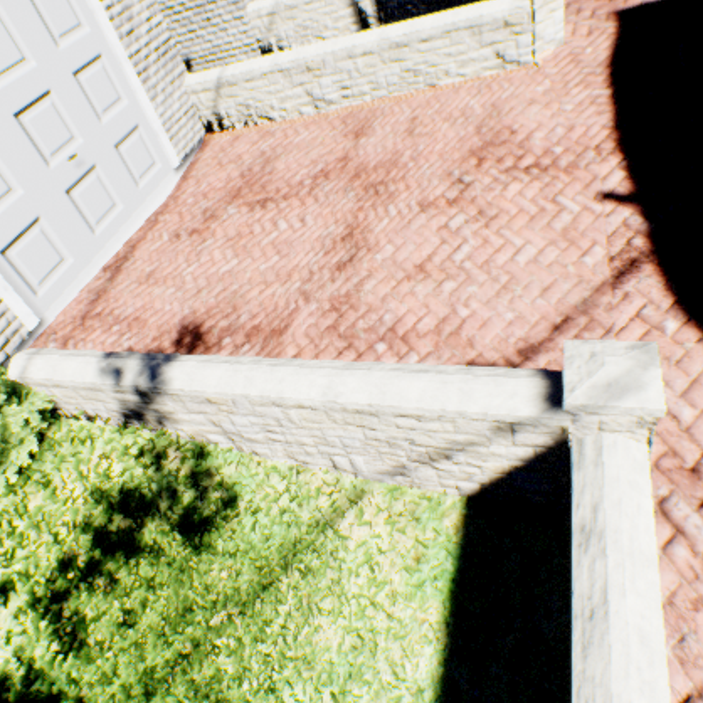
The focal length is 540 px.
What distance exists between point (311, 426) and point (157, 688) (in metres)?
2.09

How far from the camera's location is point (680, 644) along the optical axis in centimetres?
339

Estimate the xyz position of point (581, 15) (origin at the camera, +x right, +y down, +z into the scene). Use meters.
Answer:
(2.85, -4.23, 6.85)

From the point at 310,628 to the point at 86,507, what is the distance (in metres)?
2.14

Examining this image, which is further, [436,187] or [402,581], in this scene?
[436,187]

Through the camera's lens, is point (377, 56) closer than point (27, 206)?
No

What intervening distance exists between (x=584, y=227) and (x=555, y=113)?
166cm

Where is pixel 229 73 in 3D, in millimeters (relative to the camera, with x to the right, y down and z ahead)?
(-1752, -3993, 7330)

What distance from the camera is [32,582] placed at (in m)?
4.33

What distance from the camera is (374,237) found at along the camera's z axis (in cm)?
554

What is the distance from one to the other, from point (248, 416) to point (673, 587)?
295 centimetres

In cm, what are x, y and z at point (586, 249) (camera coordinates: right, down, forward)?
(205, -92, 496)

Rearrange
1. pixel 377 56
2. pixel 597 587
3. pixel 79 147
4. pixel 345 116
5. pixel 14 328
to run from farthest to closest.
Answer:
1. pixel 345 116
2. pixel 377 56
3. pixel 79 147
4. pixel 14 328
5. pixel 597 587

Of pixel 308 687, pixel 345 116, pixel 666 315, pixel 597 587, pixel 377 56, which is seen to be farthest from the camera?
pixel 345 116

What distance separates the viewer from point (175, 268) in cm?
634

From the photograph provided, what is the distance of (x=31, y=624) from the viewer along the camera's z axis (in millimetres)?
4248

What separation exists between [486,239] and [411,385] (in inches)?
91.7

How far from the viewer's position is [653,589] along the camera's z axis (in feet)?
8.78

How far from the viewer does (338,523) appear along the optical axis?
4.25 metres

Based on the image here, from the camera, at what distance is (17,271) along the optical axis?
532 centimetres

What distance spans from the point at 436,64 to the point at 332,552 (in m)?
5.81

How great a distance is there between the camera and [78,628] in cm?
407

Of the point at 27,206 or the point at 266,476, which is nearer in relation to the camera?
the point at 266,476
